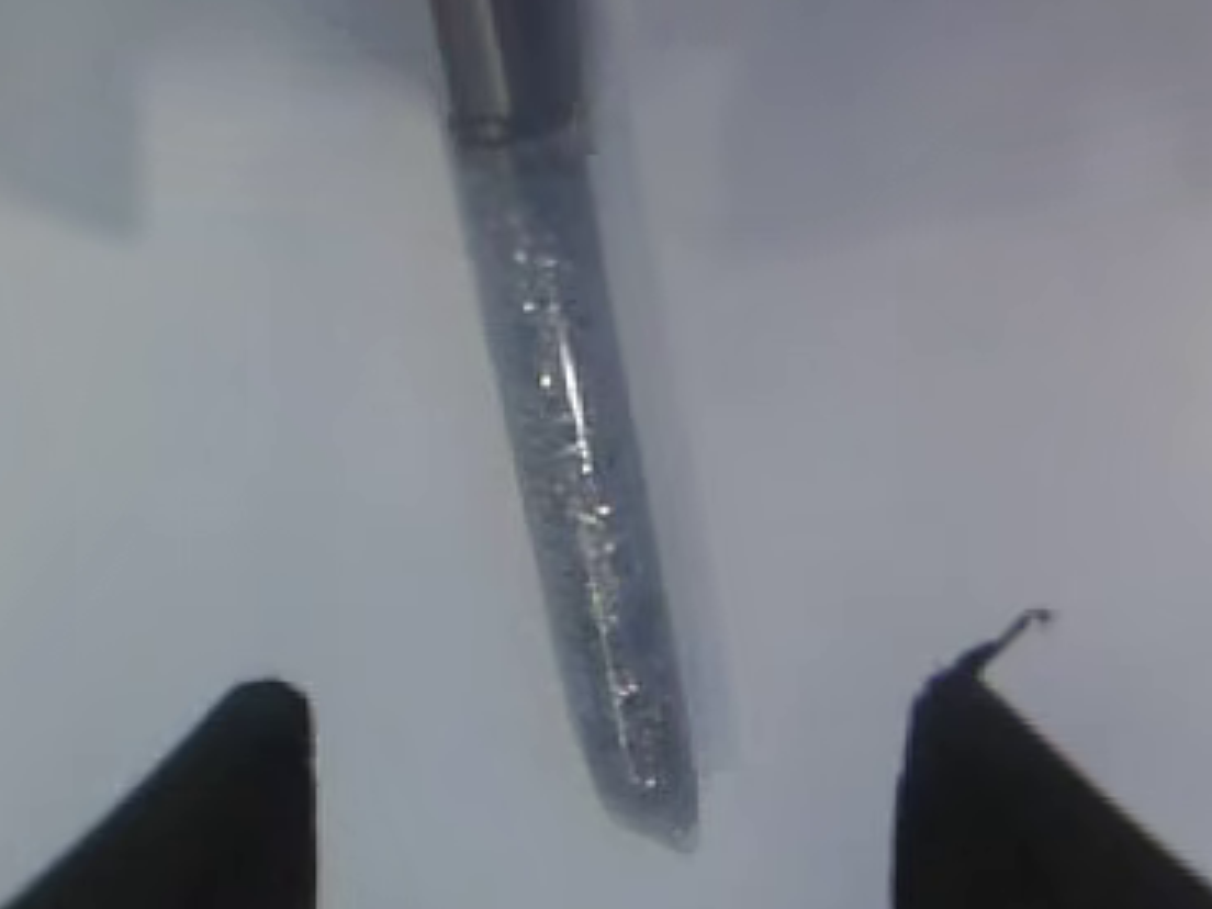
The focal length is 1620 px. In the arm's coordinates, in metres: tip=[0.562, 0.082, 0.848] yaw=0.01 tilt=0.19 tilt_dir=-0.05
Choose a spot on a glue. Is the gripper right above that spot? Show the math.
Glue: at (561, 452)
Spot straight below the gripper: (479, 388)
Error right in the picture: about 0.009 m
Error up in the picture: about -0.005 m
Picture right, in the arm's axes = (cos(yaw), sin(yaw)) = (cos(0.01), sin(0.01)) = (1.000, 0.010)
Picture up, in the arm's axes = (-sin(yaw), cos(yaw)) = (-0.010, 1.000)
Move = error right * picture right + error up * picture up = 0.009 * (1.000, 0.010) + (-0.005) * (-0.010, 1.000) = (0.009, -0.005) m
Target = tip + move = (0.562, 0.082) + (0.009, -0.005) = (0.571, 0.077) m
Distance to move = sqrt(0.009^2 + (-0.005)^2) = 0.010 m
Lined up (within 0.02 m)? 0.010 < 0.02, so yes
